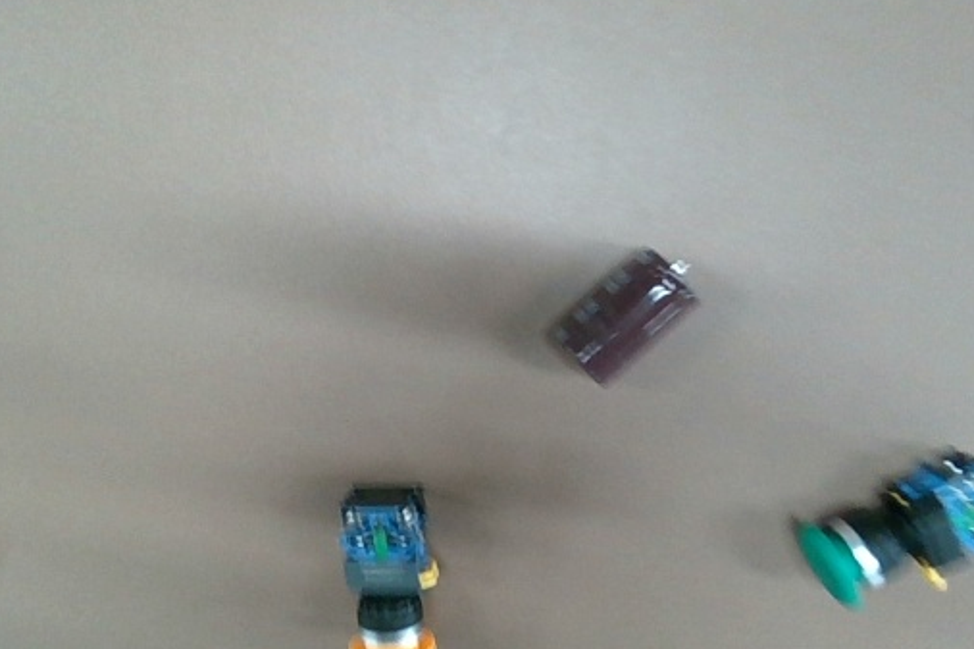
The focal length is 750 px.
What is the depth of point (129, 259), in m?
0.317
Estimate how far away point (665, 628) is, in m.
0.350
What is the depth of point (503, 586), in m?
0.349
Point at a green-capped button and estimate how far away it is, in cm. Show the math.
Position in the image: (901, 532)
Edge pixels: (887, 482), (937, 588)
Size in the image = √((937 − 887)² + (588 − 482)²) = 117 px
True size ≈ 4.8 cm
Depth = focal length × true size ÷ size in the image = 750 × 4.8 ÷ 117 = 30.8 cm
